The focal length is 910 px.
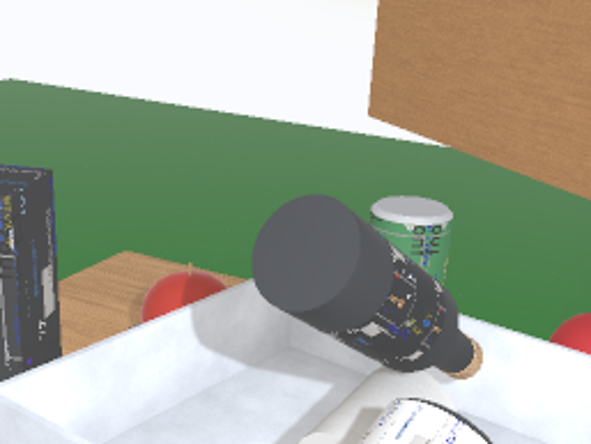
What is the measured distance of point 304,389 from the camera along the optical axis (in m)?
0.684

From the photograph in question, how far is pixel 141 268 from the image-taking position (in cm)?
91.6

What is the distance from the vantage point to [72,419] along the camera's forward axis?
1.864 ft

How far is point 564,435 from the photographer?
2.042 ft

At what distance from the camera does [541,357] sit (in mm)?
621

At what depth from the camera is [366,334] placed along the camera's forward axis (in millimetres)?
471

